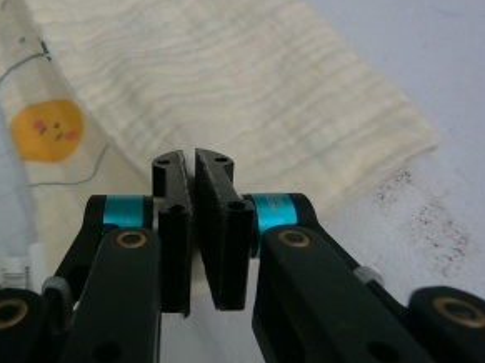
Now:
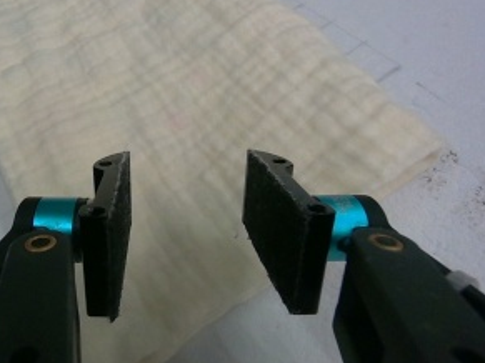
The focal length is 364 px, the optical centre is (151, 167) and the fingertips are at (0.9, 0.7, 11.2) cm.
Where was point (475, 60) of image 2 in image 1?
[445, 84]
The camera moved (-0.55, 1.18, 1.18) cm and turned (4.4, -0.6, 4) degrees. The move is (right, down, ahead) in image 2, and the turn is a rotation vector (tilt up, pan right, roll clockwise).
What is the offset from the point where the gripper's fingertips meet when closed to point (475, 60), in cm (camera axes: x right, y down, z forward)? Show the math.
In image 1: (445, 84)
Lens distortion: small
Without the rotation = (445, 84) rotated by (-4.4, 0.6, -4) degrees = (441, 92)
Parallax in x = 441 - 475 = -34 px
Pixels from centre = 441 - 151 = 290 px
Depth = (focal length * move right - pixels from centre * move ahead) / parallax = (364 * (-0.55) - 290 * 1.18) / (-34) = (-200.2 - 342.2) / (-34) = -542.4 / (-34) = 16.0 cm
Right of the camera: about 14.4 cm
Down from the camera: about -4.7 cm
Offset = (right, down, depth) - fingertips = (14.4, -4.7, 16.0) - (0.9, 0.7, 11.2) = (13.5, -5.4, 4.8) cm
Between the fingers? no
